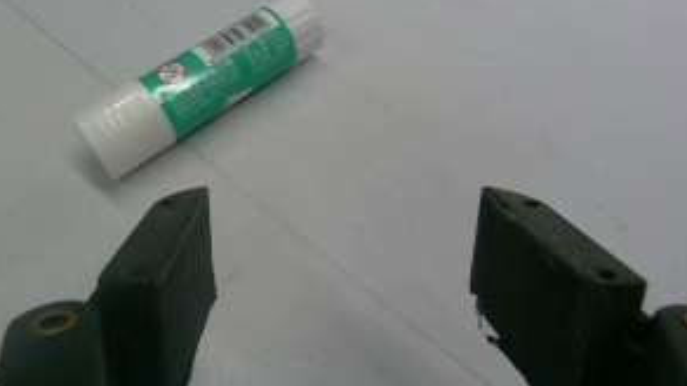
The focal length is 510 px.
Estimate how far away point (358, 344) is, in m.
0.147
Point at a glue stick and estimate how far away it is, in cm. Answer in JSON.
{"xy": [196, 81], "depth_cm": 17.6}
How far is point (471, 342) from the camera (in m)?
0.145
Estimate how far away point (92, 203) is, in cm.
17.8
